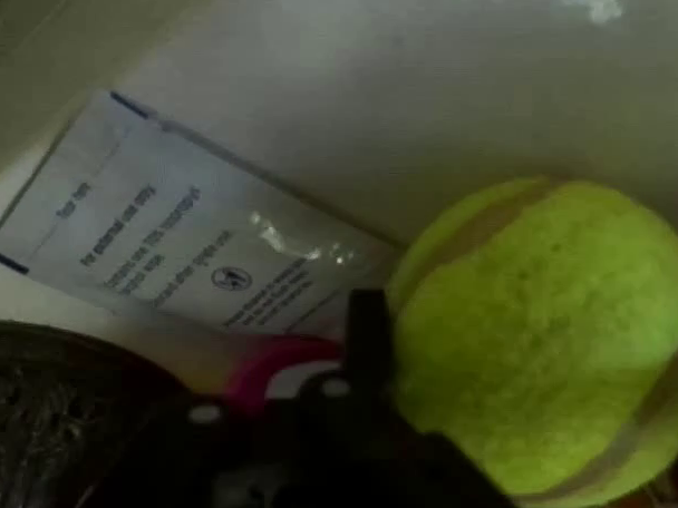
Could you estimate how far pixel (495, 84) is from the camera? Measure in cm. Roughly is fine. ~15 cm
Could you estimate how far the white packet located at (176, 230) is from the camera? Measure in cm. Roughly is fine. ~18 cm
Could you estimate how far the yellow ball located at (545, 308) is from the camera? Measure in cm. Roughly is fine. ~13 cm
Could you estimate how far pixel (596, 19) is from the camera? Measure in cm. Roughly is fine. ~14 cm
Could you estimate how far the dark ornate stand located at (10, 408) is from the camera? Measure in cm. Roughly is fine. ~23 cm
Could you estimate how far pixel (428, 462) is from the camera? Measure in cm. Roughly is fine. ~10 cm
